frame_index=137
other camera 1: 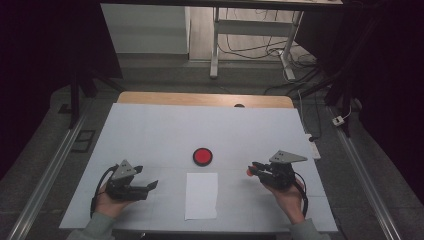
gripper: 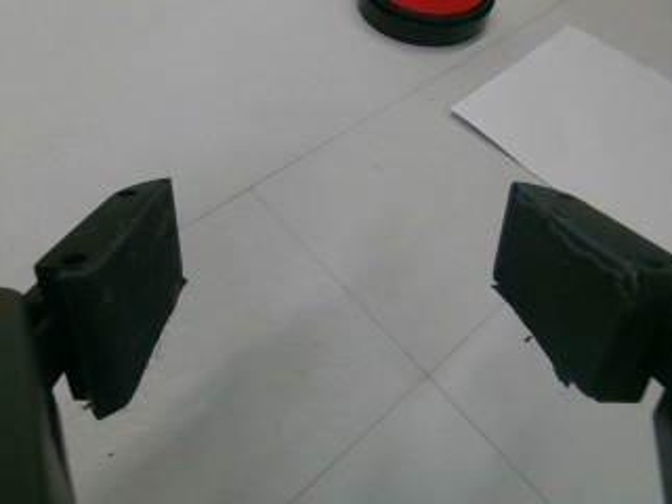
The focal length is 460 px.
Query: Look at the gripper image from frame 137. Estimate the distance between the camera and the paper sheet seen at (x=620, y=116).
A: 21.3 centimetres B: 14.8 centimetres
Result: A
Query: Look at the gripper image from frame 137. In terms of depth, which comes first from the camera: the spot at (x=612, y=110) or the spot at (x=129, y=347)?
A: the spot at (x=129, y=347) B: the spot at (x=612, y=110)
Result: A
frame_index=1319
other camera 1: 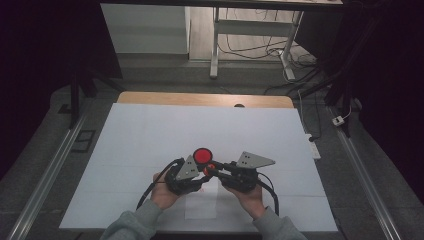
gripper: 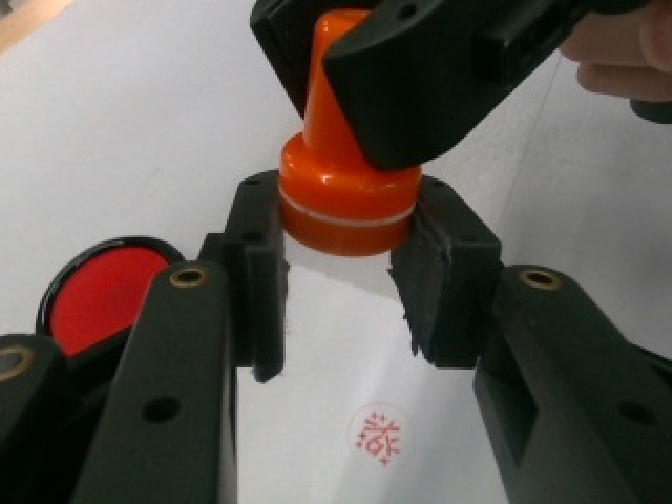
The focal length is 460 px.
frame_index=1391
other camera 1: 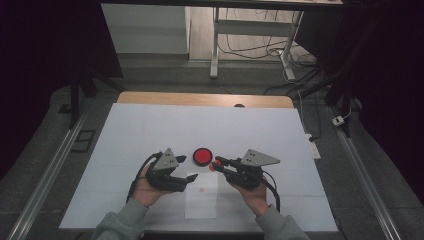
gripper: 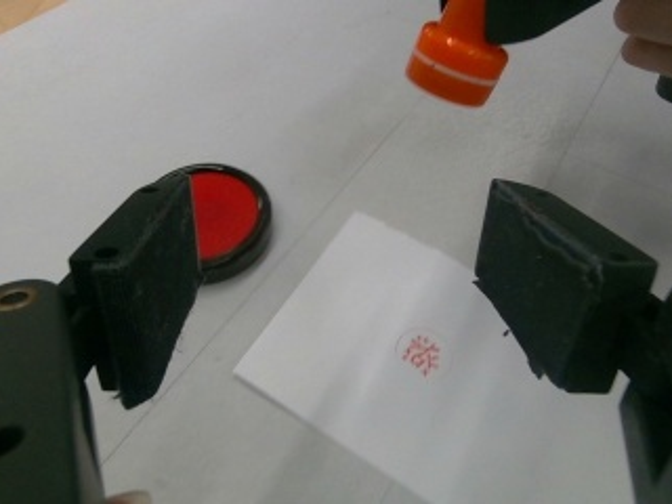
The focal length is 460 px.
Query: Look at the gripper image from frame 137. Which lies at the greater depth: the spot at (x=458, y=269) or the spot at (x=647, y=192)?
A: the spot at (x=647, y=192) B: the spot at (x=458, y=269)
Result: A
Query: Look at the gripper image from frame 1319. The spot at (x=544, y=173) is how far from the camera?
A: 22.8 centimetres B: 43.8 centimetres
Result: A
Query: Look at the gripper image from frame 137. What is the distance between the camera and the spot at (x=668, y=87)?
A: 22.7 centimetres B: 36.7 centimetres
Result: A
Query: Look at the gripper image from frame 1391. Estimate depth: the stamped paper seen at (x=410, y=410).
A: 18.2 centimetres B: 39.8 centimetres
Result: A
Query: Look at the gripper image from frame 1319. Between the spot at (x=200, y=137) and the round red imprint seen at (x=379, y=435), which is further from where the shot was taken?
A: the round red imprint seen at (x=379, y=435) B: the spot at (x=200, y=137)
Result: B
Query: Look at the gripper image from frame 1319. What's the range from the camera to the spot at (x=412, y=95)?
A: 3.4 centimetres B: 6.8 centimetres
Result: B
